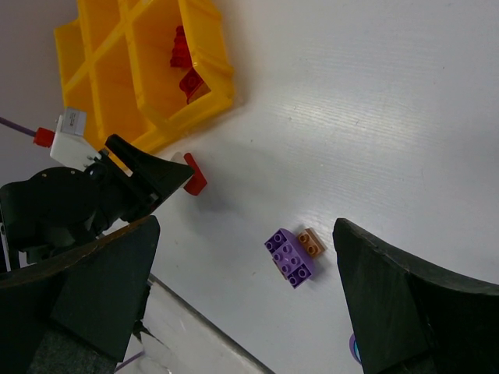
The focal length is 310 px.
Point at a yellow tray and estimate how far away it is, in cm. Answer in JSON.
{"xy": [118, 78], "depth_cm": 54.5}
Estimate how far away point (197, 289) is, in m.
0.482
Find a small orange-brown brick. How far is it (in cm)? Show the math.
Position in the image: (307, 238)
Edge pixels: (302, 231), (319, 255)
Size in the image = sqrt((319 - 302)**2 + (255 - 231)**2) = 29 px
True size ~ 3.3 cm
Distance = focal length * true size / size in the image = 310 * 3.3 / 29 = 35.3 cm
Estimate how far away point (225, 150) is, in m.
0.444
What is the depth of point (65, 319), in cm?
7.9
